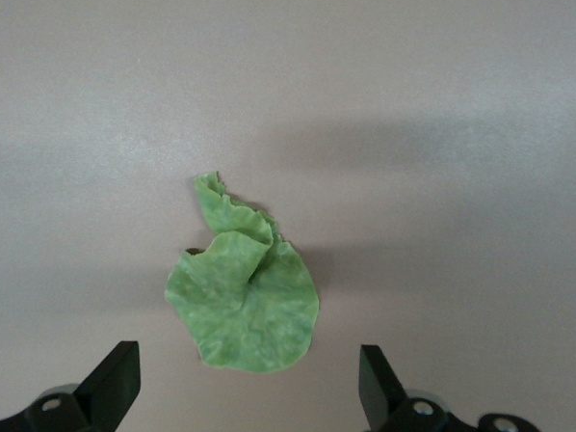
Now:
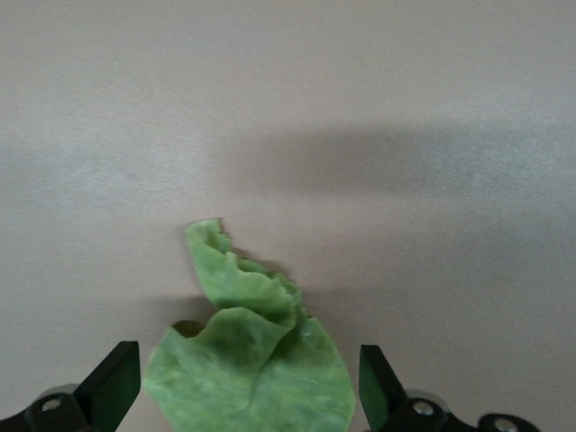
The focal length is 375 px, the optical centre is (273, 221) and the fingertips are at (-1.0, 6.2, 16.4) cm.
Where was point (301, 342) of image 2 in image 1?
[278, 259]
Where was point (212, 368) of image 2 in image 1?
[214, 280]
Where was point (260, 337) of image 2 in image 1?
[248, 252]
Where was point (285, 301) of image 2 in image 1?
[266, 228]
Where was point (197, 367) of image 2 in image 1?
[204, 280]
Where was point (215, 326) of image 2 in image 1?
[216, 245]
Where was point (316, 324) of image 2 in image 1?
[289, 246]
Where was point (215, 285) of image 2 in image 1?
[215, 219]
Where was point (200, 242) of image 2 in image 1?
[204, 186]
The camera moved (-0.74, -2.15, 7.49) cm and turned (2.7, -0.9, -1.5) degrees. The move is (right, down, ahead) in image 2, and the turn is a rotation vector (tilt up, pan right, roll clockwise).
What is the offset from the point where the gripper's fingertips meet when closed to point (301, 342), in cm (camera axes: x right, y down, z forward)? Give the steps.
In image 1: (278, 259)
Lens distortion: small
With the camera's turn undone = (278, 259) rotated by (-2.7, 0.9, 1.5) degrees = (283, 277)
Parallax in y = 277 - 342 = -65 px
Pixels from centre = 277 - 221 = 56 px
Depth = (focal length * move down - pixels from centre * move ahead) / parallax = (375 * (-2.15) - 56 * 7.49) / (-65) = (-806.25 - 419.44) / (-65) = -1225.69 / (-65) = 18.9 cm
Right of the camera = (x - centre x) * depth / focal length = (301 - 273) * 18.9 / 375 = 1.4 cm
Down from the camera = (y - centre y) * depth / focal length = (342 - 221) * 18.9 / 375 = 6.1 cm
Offset = (right, down, depth) - fingertips = (1.4, 6.1, 18.9) - (-1.0, 6.2, 16.4) = (2.4, -0.1, 2.5) cm
If I closed now, would that point be between the fingertips? no
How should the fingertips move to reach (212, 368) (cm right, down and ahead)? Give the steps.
In image 1: (214, 280)
Lens distortion: small
With the camera's turn undone = (214, 280) rotated by (-2.7, 0.9, 1.5) degrees = (218, 297)
Parallax in y = 297 - 368 = -71 px
Pixels from centre = 297 - 221 = 76 px
Depth = (focal length * move down - pixels from centre * move ahead) / parallax = (375 * (-2.15) - 76 * 7.49) / (-71) = (-806.25 - 569.24) / (-71) = -1375.49 / (-71) = 19.4 cm
Right of the camera = (x - centre x) * depth / focal length = (212 - 273) * 19.4 / 375 = -3.2 cm
Down from the camera = (y - centre y) * depth / focal length = (368 - 221) * 19.4 / 375 = 7.6 cm
Offset = (right, down, depth) - fingertips = (-3.2, 7.6, 19.4) - (-1.0, 6.2, 16.4) = (-2.2, 1.4, 3.0) cm
If I closed now, would that point be between the fingertips? no
